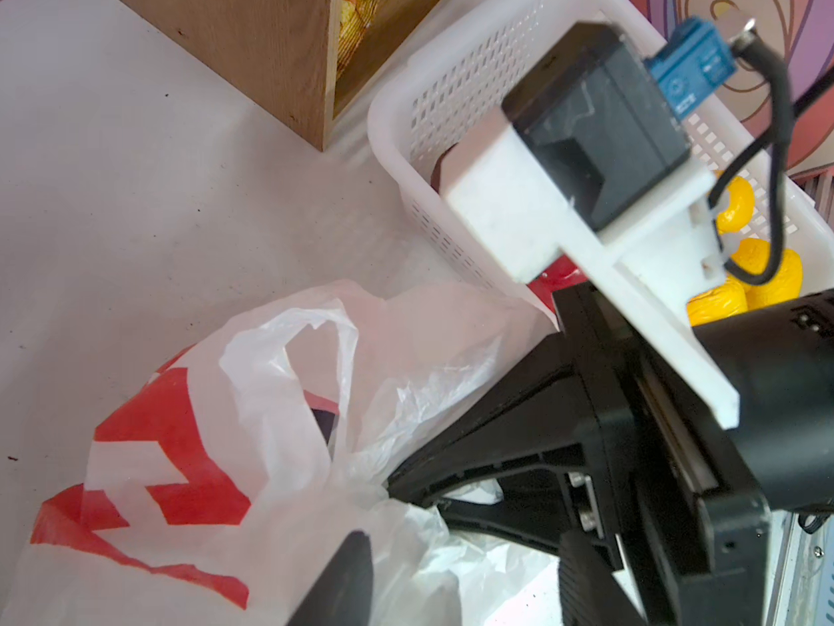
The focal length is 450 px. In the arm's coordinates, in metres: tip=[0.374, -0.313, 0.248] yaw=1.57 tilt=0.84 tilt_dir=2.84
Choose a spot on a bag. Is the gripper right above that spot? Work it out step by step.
Bag: pixel (300, 395)
Where the gripper would land: (415, 537)
Gap right in the image ≈ -0.037 m
Gap up in the image ≈ 0.041 m
Image right, in the arm's axes = (cos(yaw), sin(yaw)) = (cos(1.57), sin(1.57)) = (0.001, 1.000)
Image up, in the arm's axes = (-sin(yaw), cos(yaw)) = (-1.000, 0.001)
Move = gap right × image right + gap up × image up = -0.037 × (0.001, 1.000) + 0.041 × (-1.000, 0.001) = (-0.041, -0.037) m
Goal = tip + move = (0.374, -0.313) + (-0.041, -0.037) = (0.333, -0.350) m
Length of the move = √((-0.041)² + (-0.037)²) = 0.055 m
Lined up (within 0.02 m)? 0.055 ≥ 0.02, so no
